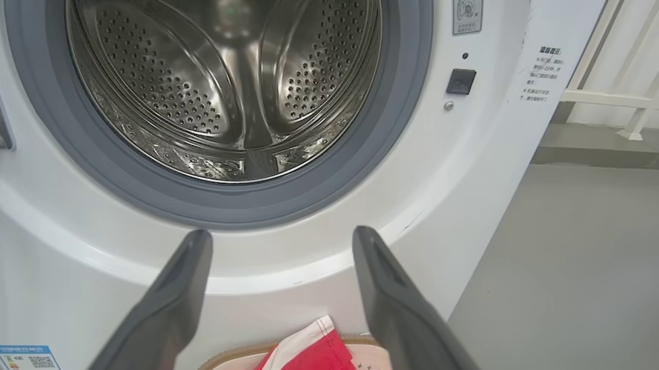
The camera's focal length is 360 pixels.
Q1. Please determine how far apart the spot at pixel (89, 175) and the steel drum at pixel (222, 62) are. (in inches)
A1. Roughly 14.1 inches

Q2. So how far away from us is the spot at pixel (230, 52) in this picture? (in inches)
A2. Roughly 23.9 inches

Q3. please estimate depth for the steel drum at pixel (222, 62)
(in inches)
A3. Roughly 23.9 inches

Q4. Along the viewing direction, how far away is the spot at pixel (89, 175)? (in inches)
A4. Roughly 12.5 inches

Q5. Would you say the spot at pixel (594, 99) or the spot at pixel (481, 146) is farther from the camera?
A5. The spot at pixel (594, 99)

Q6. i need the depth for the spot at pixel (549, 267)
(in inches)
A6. Roughly 36.4 inches

